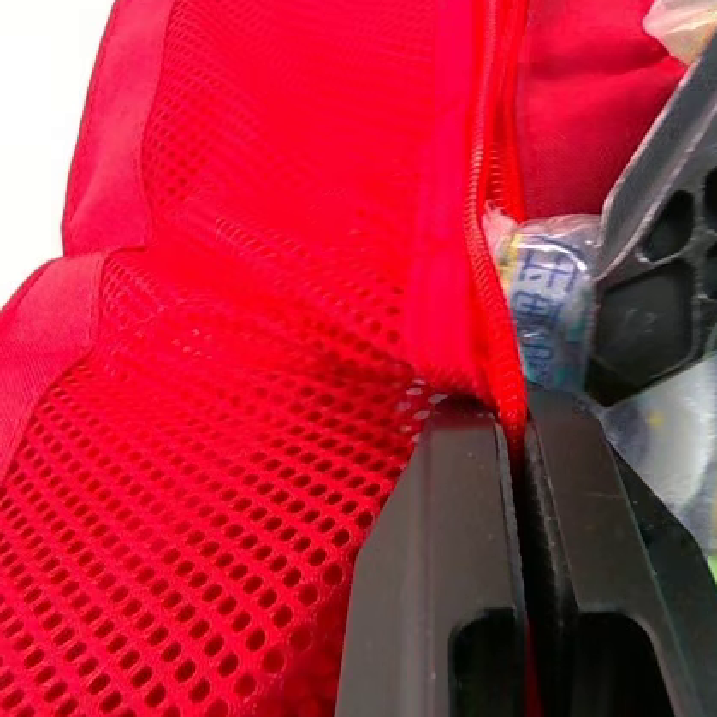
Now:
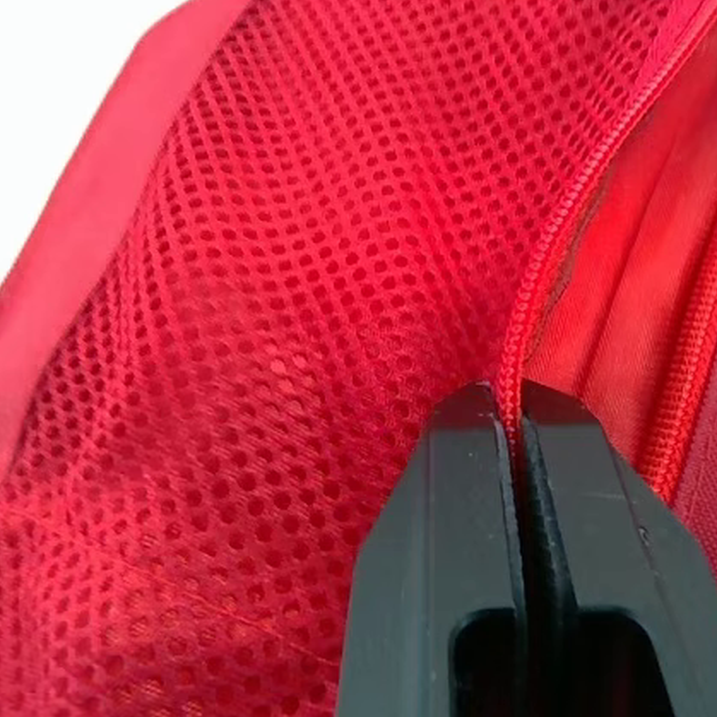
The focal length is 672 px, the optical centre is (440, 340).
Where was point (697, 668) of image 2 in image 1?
on the gripper
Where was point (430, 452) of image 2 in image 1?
on the gripper
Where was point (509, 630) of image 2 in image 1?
on the gripper
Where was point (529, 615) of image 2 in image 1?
on the gripper
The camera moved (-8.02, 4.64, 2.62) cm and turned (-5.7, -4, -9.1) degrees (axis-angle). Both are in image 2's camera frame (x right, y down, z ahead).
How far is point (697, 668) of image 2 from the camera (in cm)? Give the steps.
Same point in image 1: it moves with the camera, so can't triangulate
Estimated depth: about 5.4 cm
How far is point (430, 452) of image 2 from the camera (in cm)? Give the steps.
Same point in image 1: it moves with the camera, so can't triangulate
Estimated depth: about 7.2 cm
